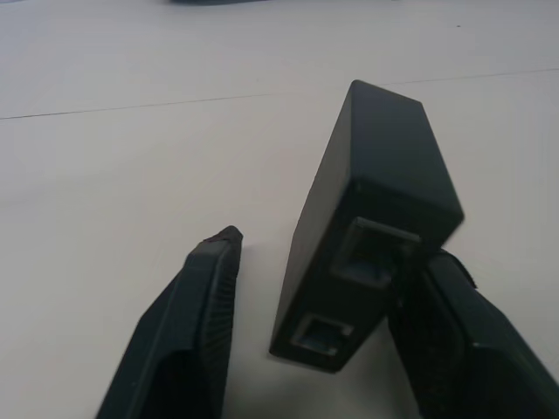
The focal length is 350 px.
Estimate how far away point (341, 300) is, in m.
0.069
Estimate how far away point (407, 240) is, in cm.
6.1
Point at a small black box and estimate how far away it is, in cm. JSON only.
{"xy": [381, 207], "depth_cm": 5.9}
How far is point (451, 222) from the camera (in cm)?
5.7
